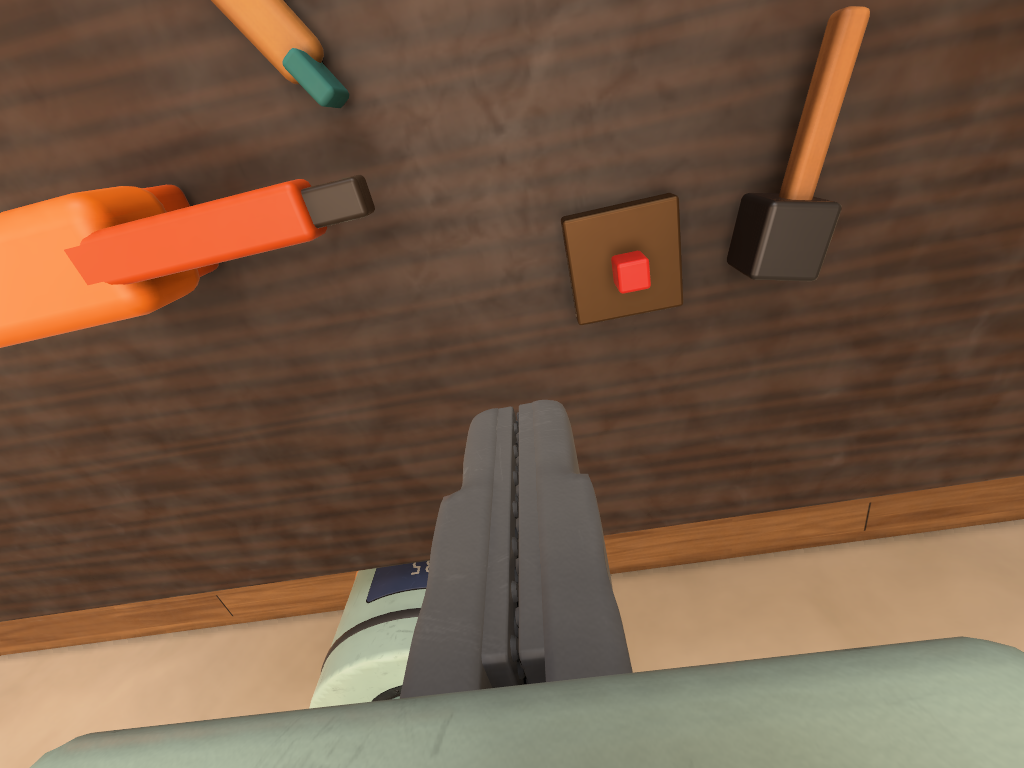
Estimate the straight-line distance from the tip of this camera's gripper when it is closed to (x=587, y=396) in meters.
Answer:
0.336

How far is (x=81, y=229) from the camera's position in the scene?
9.67 inches

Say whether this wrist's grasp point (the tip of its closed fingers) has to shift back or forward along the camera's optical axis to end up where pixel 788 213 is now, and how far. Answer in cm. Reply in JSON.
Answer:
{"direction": "forward", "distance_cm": 19.2}

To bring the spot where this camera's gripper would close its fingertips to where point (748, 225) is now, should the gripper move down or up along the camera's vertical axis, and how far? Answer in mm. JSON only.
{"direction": "up", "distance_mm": 121}

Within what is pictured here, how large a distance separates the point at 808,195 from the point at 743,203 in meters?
0.046

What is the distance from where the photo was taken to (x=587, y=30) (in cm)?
32.2

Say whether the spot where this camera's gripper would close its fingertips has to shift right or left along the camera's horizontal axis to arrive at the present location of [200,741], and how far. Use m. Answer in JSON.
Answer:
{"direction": "left", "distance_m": 0.030}

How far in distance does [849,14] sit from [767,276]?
6.25 inches

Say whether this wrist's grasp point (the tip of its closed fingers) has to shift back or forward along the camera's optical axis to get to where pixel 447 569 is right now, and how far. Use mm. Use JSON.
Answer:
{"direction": "back", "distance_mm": 64}

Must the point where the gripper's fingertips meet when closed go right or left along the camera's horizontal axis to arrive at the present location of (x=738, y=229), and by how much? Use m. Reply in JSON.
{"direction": "right", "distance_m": 0.178}

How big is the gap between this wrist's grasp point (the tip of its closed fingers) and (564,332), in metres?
0.302

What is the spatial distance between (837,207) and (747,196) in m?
0.061

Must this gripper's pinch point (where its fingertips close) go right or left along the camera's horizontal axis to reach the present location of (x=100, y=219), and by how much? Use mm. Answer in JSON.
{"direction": "left", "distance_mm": 223}

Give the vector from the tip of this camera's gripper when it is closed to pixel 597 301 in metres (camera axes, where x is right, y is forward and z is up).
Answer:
(0.069, 0.257, 0.069)

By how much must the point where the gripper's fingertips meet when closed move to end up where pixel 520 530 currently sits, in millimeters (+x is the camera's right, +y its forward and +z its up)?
(-1, -60, -24)

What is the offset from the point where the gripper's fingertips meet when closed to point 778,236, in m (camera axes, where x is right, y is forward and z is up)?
(0.189, 0.200, 0.106)

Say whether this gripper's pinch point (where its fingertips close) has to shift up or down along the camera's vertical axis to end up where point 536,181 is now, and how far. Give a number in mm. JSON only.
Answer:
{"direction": "up", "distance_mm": 160}

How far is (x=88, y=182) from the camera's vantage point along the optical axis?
0.373 meters

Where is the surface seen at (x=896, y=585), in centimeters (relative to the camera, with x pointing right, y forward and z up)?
(121.6, 147.2, -63.7)

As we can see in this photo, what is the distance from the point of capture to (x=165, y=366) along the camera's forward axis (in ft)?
1.485
